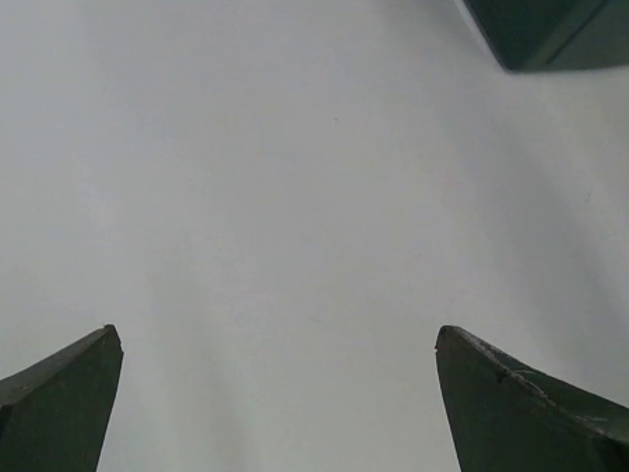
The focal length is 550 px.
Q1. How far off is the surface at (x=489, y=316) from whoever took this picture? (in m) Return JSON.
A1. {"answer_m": 0.490}

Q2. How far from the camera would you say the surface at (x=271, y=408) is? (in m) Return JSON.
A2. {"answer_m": 0.402}

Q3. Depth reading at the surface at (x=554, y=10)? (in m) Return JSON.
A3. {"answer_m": 0.573}

